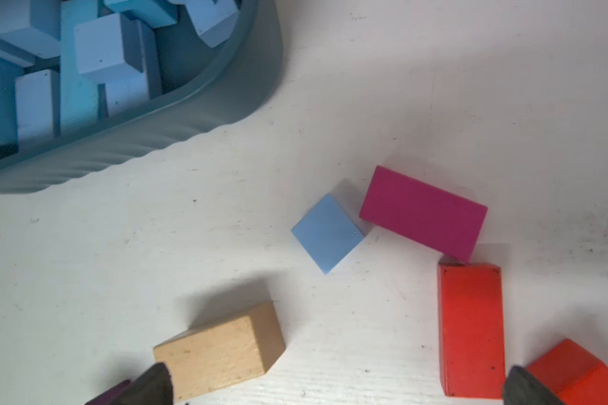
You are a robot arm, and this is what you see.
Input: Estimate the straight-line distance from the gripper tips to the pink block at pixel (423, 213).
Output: 3.7 inches
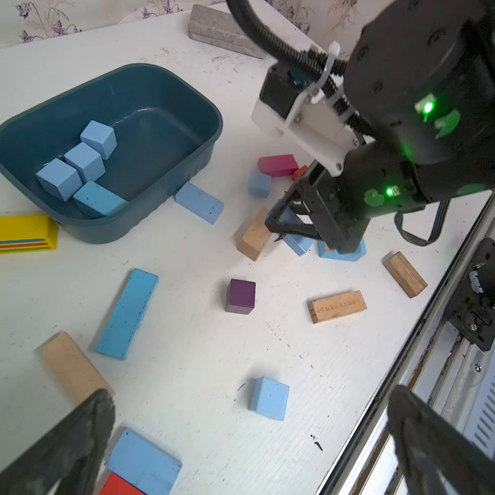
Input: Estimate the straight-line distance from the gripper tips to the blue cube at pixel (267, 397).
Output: 7.9 inches
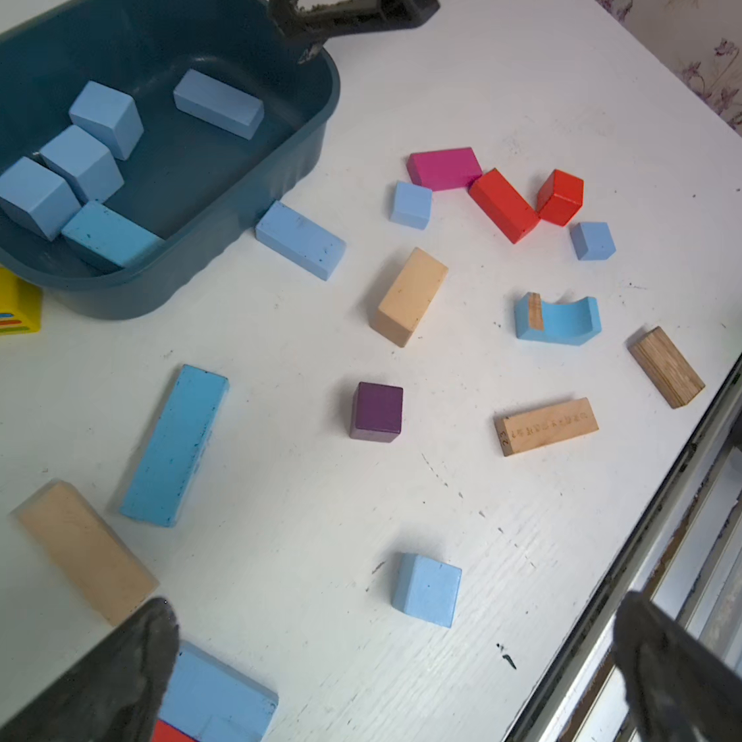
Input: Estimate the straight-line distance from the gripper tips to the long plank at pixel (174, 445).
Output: 8.3 inches
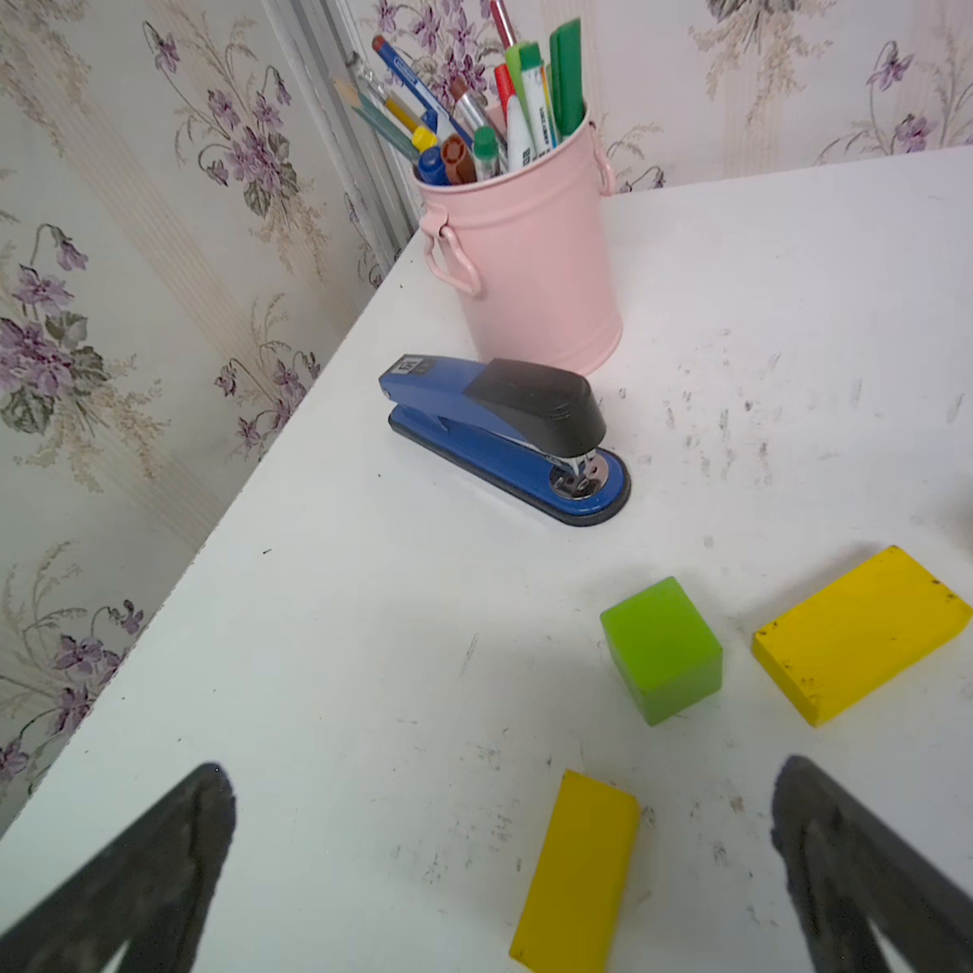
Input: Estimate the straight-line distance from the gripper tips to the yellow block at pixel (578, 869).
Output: 3.6 inches
